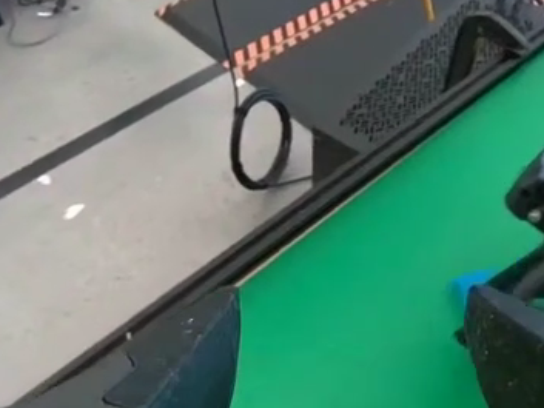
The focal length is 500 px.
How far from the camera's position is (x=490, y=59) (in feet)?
1.661

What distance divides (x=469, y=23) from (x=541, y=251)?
0.338 meters

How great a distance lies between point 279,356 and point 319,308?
0.153 ft

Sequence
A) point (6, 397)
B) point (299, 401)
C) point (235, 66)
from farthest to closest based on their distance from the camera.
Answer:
1. point (235, 66)
2. point (6, 397)
3. point (299, 401)

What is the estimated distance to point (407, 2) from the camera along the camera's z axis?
6.658ft

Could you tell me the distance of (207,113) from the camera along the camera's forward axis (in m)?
1.738

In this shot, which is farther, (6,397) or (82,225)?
(82,225)

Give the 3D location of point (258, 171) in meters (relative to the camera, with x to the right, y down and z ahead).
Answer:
(-0.038, -0.096, 1.525)

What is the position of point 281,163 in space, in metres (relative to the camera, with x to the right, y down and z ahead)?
(0.031, -0.119, 1.510)

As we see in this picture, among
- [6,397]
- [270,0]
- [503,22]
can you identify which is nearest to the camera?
[503,22]

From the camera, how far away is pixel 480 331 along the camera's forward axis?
9.5cm

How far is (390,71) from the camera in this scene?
94.9 centimetres

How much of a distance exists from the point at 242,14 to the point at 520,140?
1776 millimetres

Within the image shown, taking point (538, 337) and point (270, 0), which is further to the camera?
point (270, 0)

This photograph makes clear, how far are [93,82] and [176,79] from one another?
0.302 m

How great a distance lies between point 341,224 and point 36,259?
1.251 meters

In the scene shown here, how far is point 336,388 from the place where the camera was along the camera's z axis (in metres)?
0.332

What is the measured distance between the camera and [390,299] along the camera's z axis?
1.210 feet

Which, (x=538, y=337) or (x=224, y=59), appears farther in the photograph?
(x=224, y=59)

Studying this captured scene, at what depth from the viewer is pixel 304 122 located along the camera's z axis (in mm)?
1656

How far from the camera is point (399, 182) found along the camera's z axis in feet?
1.434

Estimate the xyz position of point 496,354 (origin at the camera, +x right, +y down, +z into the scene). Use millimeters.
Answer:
(42, 28, 88)

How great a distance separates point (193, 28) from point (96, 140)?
2.122 feet
